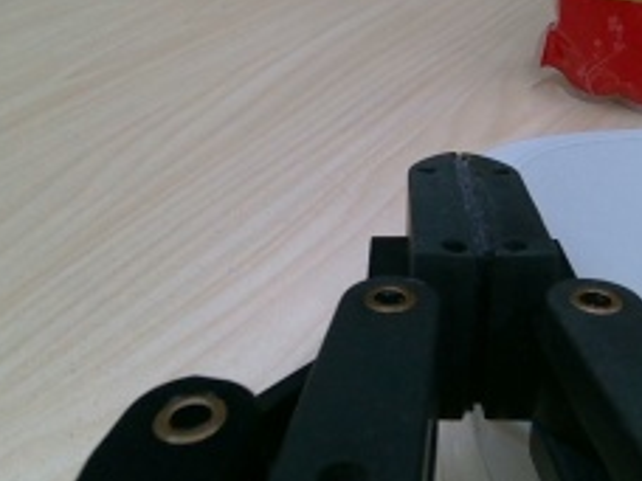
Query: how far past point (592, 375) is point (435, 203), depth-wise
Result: Approx. 36 mm
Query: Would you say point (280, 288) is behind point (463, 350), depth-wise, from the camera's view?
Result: Yes
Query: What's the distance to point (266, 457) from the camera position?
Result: Approx. 68 mm
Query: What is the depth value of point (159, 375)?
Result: Approx. 229 mm
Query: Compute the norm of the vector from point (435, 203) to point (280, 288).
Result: Approx. 156 mm
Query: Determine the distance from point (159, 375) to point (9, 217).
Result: Approx. 106 mm
